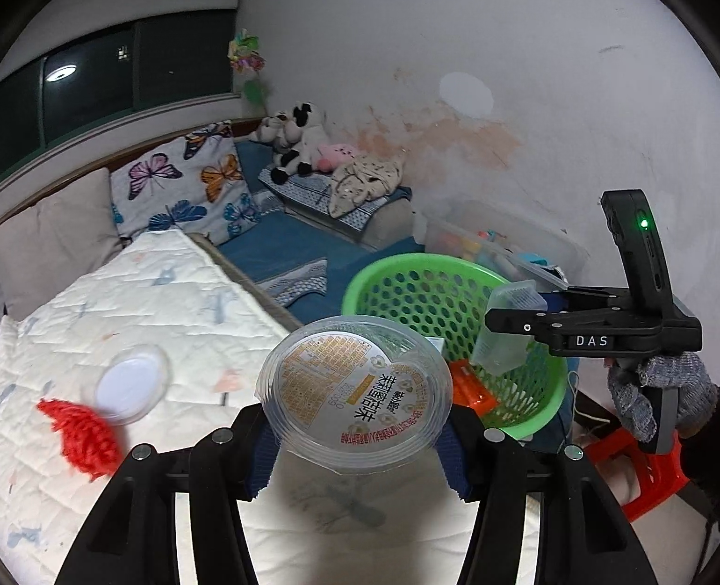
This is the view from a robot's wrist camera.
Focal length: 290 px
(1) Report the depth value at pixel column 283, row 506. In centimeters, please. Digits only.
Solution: 14.4
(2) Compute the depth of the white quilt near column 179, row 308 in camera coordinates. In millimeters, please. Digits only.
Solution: 284
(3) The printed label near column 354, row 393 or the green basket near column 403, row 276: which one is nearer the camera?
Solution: printed label
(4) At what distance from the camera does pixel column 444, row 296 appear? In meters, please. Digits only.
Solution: 0.419
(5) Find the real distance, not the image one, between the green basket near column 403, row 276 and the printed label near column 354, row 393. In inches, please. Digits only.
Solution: 11.9
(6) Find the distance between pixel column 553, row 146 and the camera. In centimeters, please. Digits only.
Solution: 60.9
